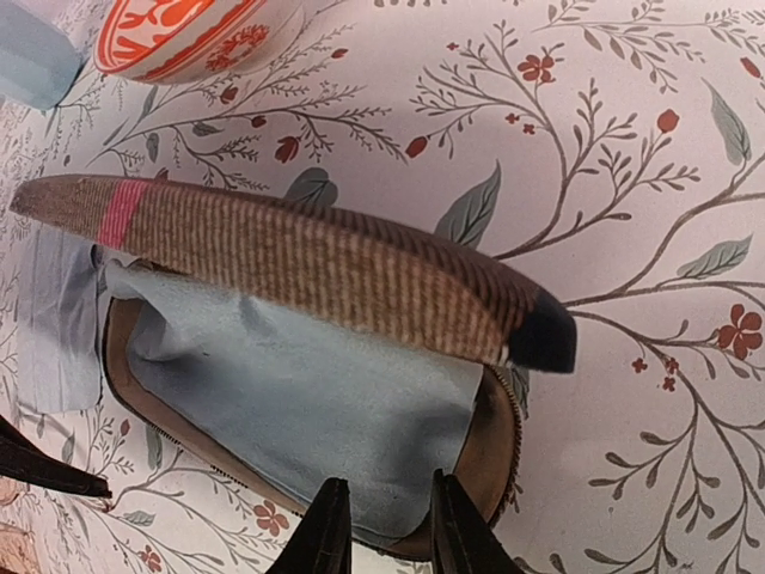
**Question:** Compared with the light-blue cloth at x=312, y=400, which side is the light blue cloth at x=60, y=370 on in the image, left or right?
**Answer:** Left.

**Question:** Can you tell me whether moving the gripper 4 cm forward would leave its fingertips short of the light-blue cloth at x=312, y=400?
**Answer:** No.

**Question:** Would you say the light blue cloth at x=60, y=370 is farther from the viewer than the light-blue cloth at x=312, y=400, or closer to the viewer?
**Answer:** Farther.

